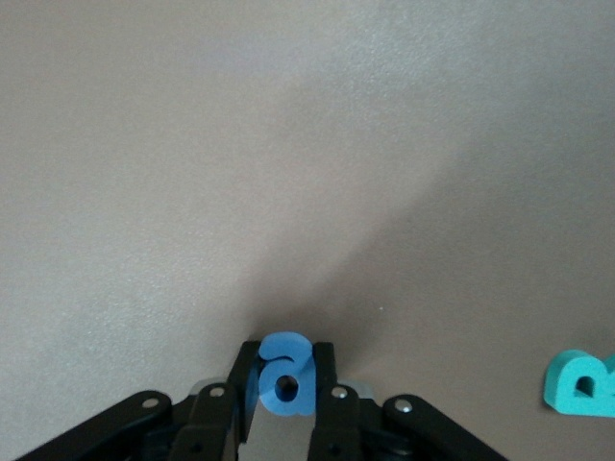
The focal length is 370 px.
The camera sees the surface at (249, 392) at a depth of 13 centimeters.
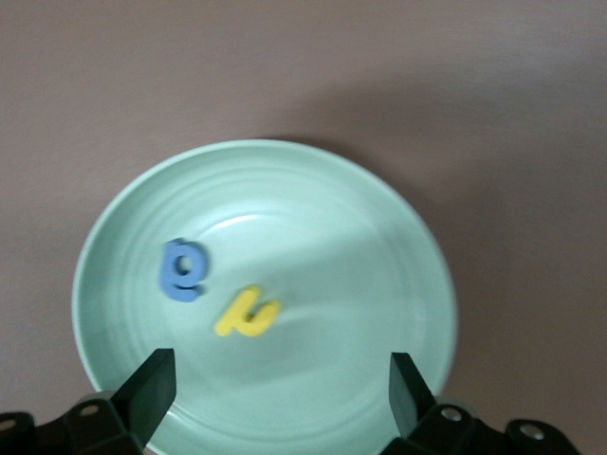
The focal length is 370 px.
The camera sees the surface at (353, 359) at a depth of 22 centimeters.
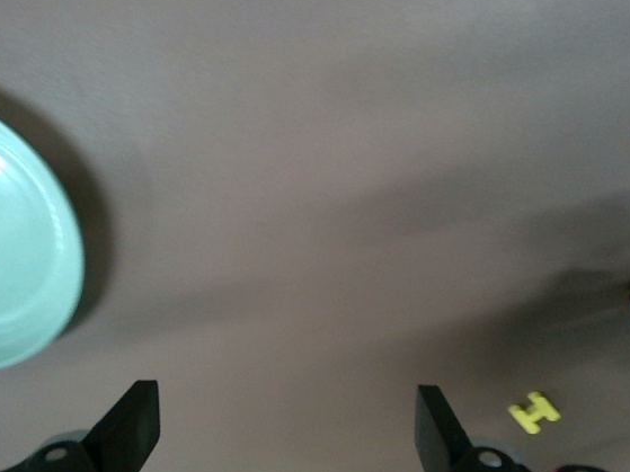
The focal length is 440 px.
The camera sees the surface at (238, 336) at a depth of 34 centimeters.
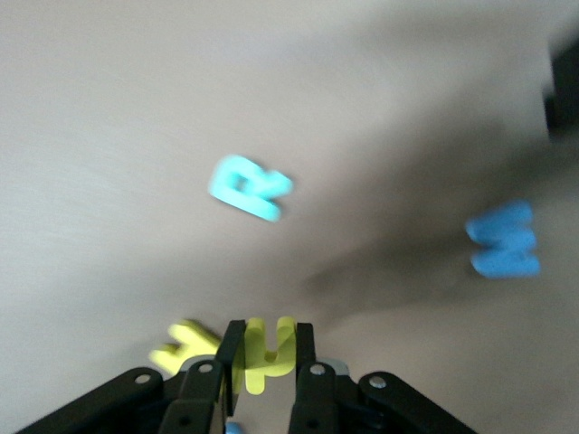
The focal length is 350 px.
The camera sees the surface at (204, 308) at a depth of 20 centimeters.
